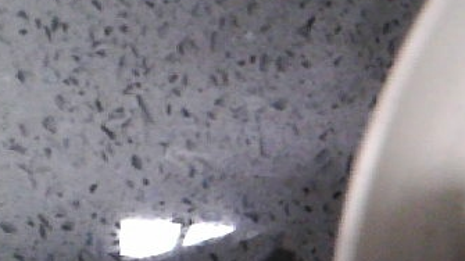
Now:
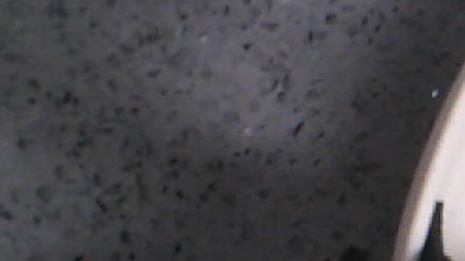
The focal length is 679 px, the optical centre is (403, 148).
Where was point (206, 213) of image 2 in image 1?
[215, 131]
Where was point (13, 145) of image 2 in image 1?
[14, 77]
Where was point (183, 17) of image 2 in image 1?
out of view
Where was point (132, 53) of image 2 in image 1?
out of view
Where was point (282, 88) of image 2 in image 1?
out of view
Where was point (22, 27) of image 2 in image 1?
out of view
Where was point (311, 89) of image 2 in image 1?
out of view
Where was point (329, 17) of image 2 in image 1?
out of view
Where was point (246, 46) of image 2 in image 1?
out of view
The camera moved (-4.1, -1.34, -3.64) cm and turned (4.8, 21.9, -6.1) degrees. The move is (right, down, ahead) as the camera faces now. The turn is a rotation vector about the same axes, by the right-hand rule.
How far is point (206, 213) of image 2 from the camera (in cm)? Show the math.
In image 1: (215, 131)
Lens distortion: small
Corrected for the turn = (215, 131) rotated by (-4.8, -21.9, 6.1) degrees = (-115, 151)
Parallax in x = -115 - 206 = -321 px
Pixels from centre = -115 - 403 = -518 px
Depth = (focal length * move right - pixels from centre * move ahead) / parallax = (679 * (-4.1) - (-518) * (-3.64)) / (-321) = (-2783.9 - 1885.52) / (-321) = -4669.42 / (-321) = 14.5 cm
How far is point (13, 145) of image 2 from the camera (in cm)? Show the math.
In image 1: (14, 77)
Lens distortion: small
Corrected for the turn = (14, 77) rotated by (-4.8, -21.9, 6.1) degrees = (-436, 44)
Parallax in x = -436 - 13 = -449 px
Pixels from centre = -436 - 403 = -839 px
Depth = (focal length * move right - pixels from centre * move ahead) / parallax = (679 * (-4.1) - (-839) * (-3.64)) / (-449) = (-2783.9 - 3053.96) / (-449) = -5837.86 / (-449) = 13.0 cm
